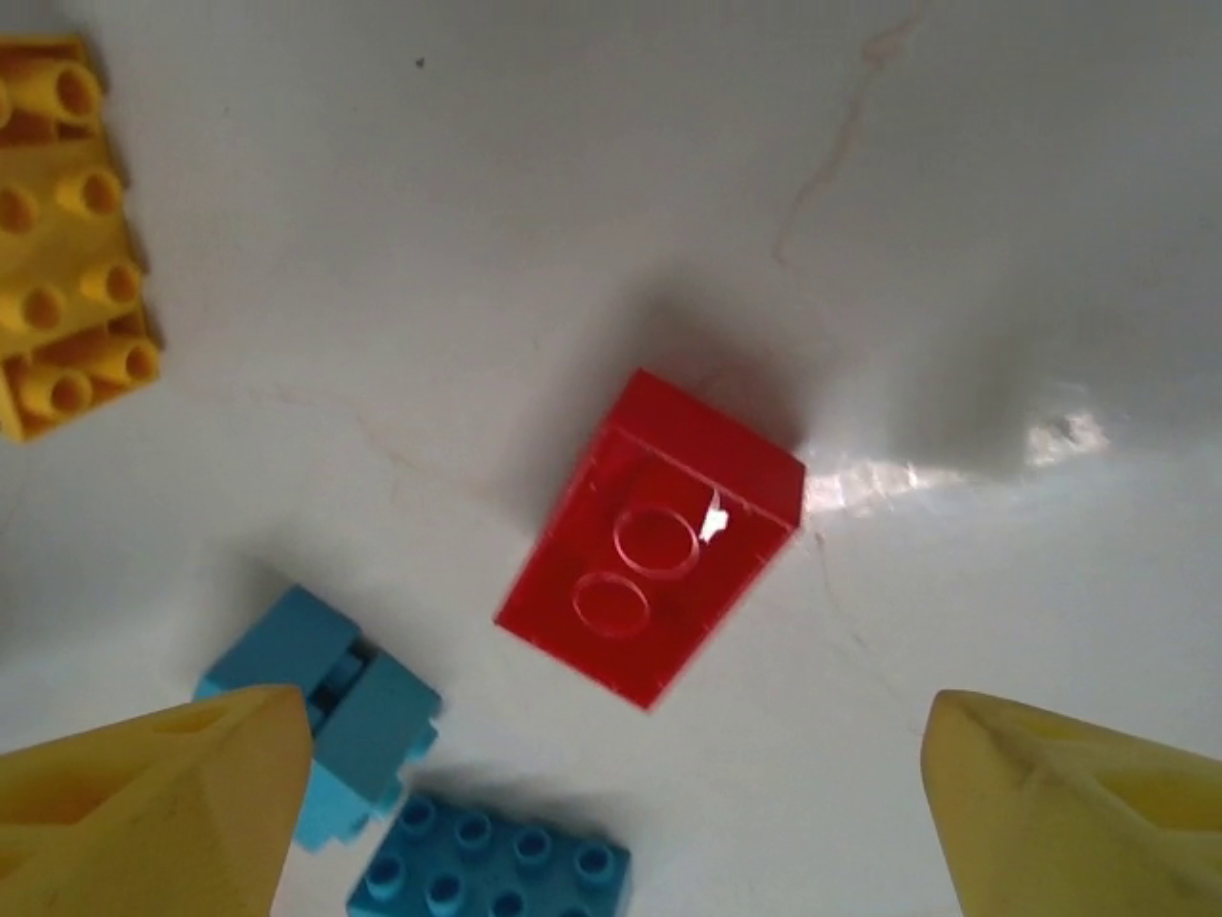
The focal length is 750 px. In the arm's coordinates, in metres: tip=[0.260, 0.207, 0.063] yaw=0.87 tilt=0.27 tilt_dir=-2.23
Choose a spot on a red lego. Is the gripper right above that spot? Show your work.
Red lego: at (676, 507)
Spot straight below the gripper: (667, 590)
Error right in the picture ≈ 0.001 m
Error up in the picture ≈ 0.016 m
Picture right, in the arm's axes = (cos(yaw), sin(yaw)) = (cos(0.87), sin(0.87)) = (0.645, 0.764)
Picture up, in the arm's axes = (-sin(yaw), cos(yaw)) = (-0.764, 0.645)
Move = error right × picture right + error up × picture up = 0.001 × (0.645, 0.764) + 0.016 × (-0.764, 0.645) = (-0.012, 0.011) m
Goal = tip + move = (0.260, 0.207) + (-0.012, 0.011) = (0.248, 0.218) m
Length of the move = √((-0.012)² + 0.011²) = 0.016 m
Lined up (within 0.02 m)? 0.016 < 0.02, so yes
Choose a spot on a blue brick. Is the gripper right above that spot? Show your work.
Blue brick: at (451, 860)
Spot straight below the gripper: (667, 590)
Error right in the picture ≈ -0.053 m
Error up in the picture ≈ -0.102 m
Picture right, in the arm's axes = (cos(yaw), sin(yaw)) = (cos(0.87), sin(0.87)) = (0.645, 0.764)
Picture up, in the arm's axes = (-sin(yaw), cos(yaw)) = (-0.764, 0.645)
Move = error right × picture right + error up × picture up = -0.053 × (0.645, 0.764) + (-0.102) × (-0.764, 0.645) = (0.044, -0.106) m
Goal = tip + move = (0.260, 0.207) + (0.044, -0.106) = (0.304, 0.101) m
Length of the move = √(0.044² + (-0.106)²) = 0.115 m
Lined up (within 0.02 m)? 0.115 ≥ 0.02, so no
